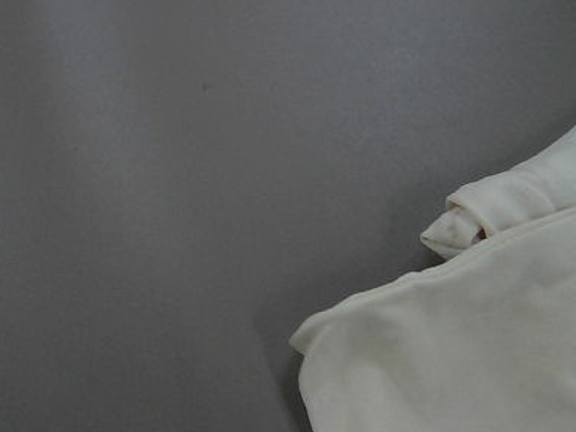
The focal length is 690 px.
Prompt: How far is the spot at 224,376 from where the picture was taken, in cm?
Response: Approx. 24.1 cm.

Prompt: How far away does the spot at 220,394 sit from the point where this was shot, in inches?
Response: Approx. 9.4 in.

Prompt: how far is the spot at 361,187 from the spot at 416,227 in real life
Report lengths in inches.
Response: Approx. 1.0 in.

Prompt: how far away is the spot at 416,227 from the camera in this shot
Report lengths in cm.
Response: Approx. 26.8 cm.

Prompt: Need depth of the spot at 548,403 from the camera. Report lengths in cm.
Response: Approx. 24.0 cm.

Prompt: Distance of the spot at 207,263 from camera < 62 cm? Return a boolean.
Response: True

